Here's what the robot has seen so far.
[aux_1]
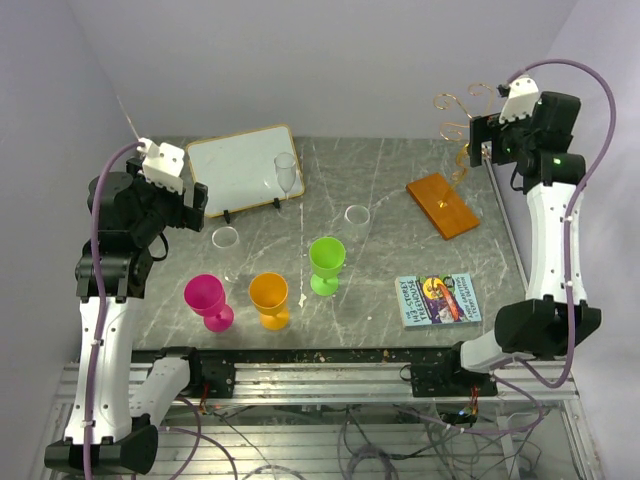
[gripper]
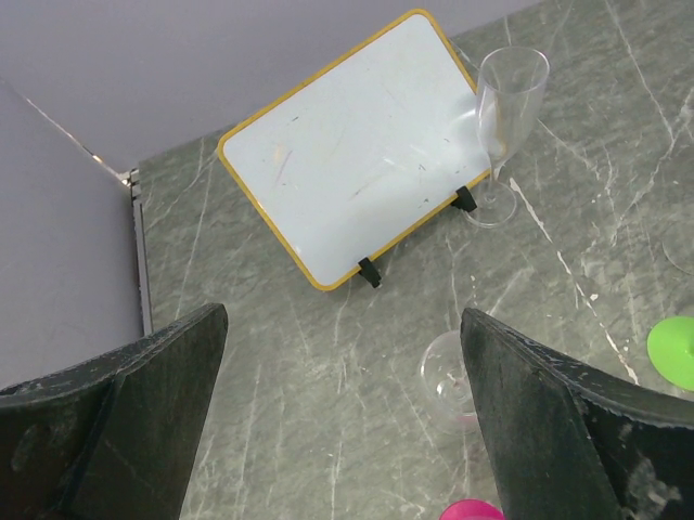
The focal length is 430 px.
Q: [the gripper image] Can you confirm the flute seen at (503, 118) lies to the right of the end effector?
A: yep
